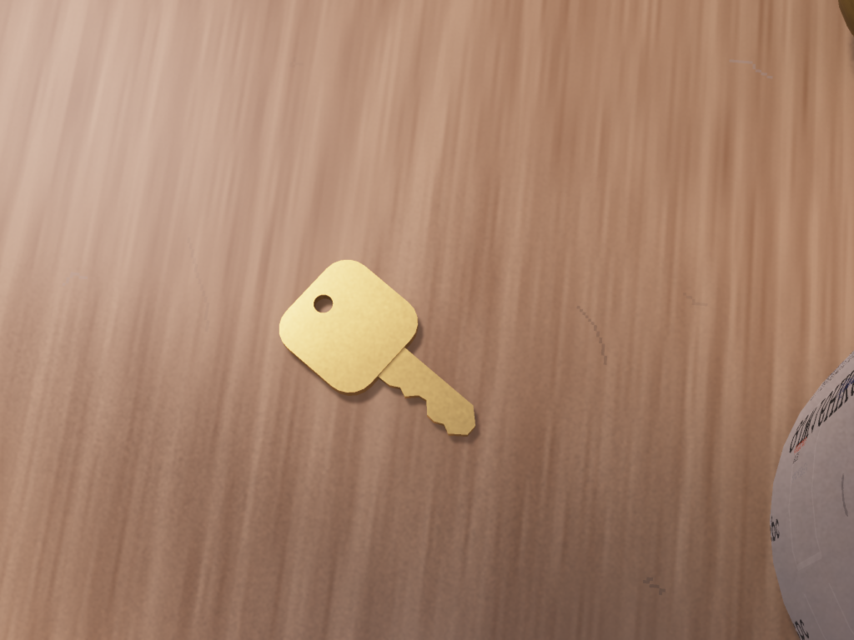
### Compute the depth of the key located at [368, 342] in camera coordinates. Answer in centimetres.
I'd say 27.3 cm.

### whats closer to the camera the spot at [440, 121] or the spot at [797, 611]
Looks like the spot at [797, 611].

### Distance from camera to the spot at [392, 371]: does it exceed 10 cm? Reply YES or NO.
YES

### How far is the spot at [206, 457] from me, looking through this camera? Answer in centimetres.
Roughly 27.0 cm from the viewpoint.

